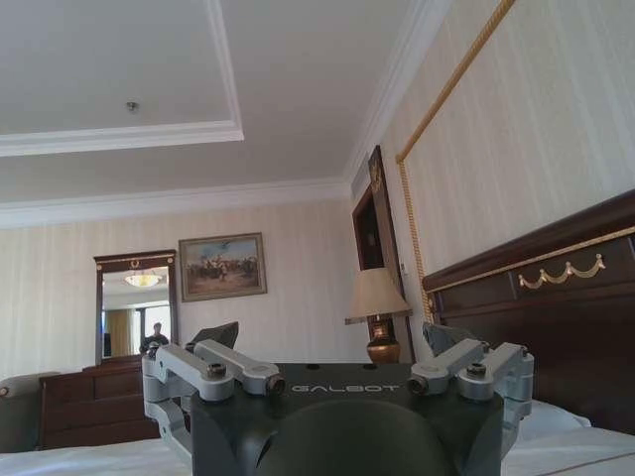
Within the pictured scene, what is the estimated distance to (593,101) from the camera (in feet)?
3.223

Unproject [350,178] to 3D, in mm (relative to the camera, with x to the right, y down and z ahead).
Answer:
(374, -619, 3866)

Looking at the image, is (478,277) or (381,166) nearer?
(478,277)

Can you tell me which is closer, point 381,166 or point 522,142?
point 522,142

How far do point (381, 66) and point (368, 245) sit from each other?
1.761 metres

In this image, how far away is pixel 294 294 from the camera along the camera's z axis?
3.712m

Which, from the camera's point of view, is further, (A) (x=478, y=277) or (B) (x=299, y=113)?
(B) (x=299, y=113)

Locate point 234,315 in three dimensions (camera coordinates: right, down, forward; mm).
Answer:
(-726, 701, 3603)

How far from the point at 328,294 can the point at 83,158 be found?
93.07 inches

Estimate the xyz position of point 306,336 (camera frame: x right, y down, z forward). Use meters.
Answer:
(-0.065, 0.900, 3.629)

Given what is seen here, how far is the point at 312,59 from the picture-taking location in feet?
7.343

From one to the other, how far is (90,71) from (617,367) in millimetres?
2759

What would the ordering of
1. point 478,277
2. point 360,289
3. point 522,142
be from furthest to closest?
point 360,289, point 478,277, point 522,142

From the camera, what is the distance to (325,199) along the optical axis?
396.6 centimetres

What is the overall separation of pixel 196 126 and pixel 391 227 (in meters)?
1.642

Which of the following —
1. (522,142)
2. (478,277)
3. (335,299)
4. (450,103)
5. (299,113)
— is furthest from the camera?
(335,299)

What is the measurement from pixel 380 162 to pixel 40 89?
88.25 inches

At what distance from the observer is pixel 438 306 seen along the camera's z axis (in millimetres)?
1932

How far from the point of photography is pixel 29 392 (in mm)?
2868

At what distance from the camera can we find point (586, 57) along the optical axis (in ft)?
3.253

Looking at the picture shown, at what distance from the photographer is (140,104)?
2619mm

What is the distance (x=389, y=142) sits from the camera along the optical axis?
263.3 cm

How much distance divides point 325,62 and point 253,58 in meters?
0.423
